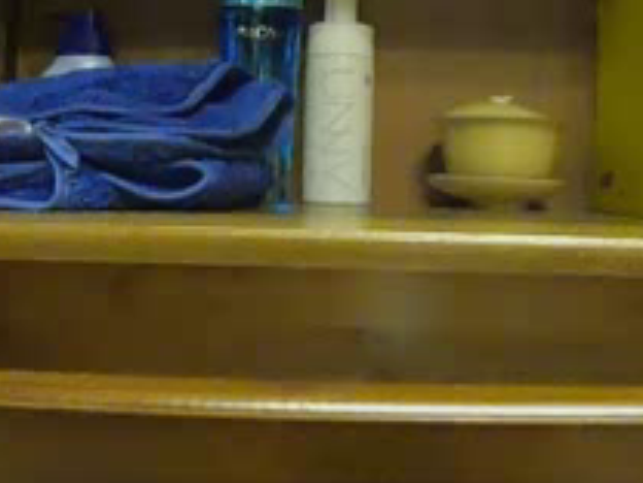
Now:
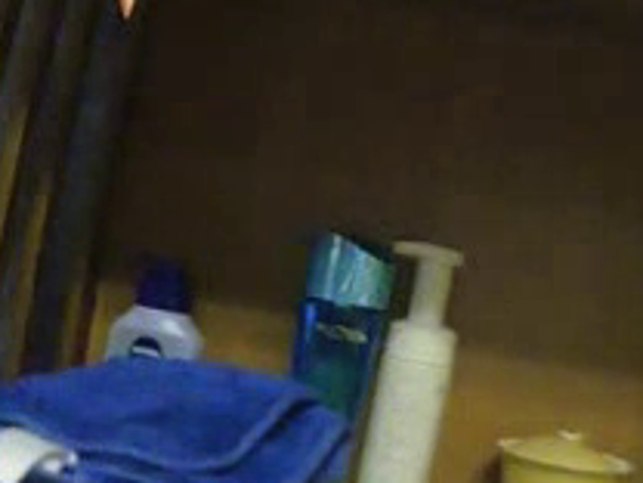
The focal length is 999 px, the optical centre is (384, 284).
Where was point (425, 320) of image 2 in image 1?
[340, 17]
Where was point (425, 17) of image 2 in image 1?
out of view
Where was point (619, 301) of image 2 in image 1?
out of view
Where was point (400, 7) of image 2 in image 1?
out of view
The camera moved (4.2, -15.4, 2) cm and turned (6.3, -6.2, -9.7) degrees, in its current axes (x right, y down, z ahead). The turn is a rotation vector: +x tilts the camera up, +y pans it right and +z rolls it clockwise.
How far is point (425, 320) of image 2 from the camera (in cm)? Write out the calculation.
In image 1: (340, 17)
Lens distortion: too large to triangulate
Estimated depth ≈ 63.8 cm
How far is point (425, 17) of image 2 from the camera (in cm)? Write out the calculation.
In image 1: out of view, so can't triangulate
Estimated depth ≈ 70.3 cm
